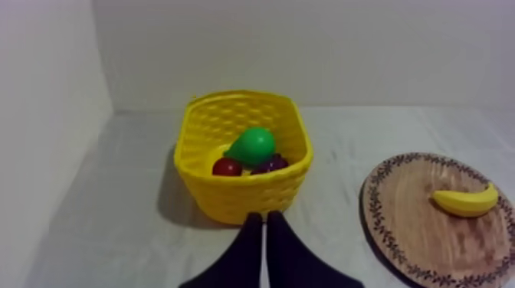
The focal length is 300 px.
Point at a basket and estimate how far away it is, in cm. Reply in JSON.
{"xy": [244, 194], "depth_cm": 35.7}
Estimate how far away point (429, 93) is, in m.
0.686
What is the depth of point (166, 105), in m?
0.684
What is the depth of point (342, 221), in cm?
41.8
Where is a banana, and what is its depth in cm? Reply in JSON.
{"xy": [464, 201], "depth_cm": 38.5}
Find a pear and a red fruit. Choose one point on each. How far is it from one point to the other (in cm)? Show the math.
Pear: pixel (251, 145), depth ≈ 48.5 cm
Red fruit: pixel (227, 166), depth ≈ 46.7 cm
Difference in the image plane ≈ 5.1 cm
Depth difference = 48.5 − 46.7 = 1.8 cm
Straight-line distance = √(difference in the image plane² + depth difference²) = √(5.1² + 1.8²) = 5.4 cm
